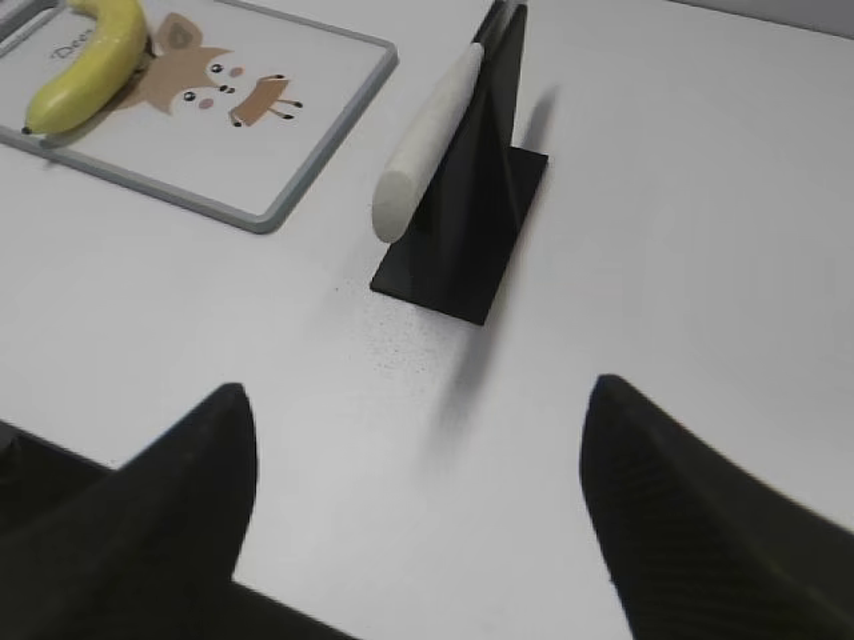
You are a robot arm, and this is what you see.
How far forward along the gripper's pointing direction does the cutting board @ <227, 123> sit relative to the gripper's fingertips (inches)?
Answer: 16.4 in
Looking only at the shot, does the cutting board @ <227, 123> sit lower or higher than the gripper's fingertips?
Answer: higher
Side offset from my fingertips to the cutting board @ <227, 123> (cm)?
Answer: left: 14.2 cm
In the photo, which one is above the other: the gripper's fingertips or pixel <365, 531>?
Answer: the gripper's fingertips
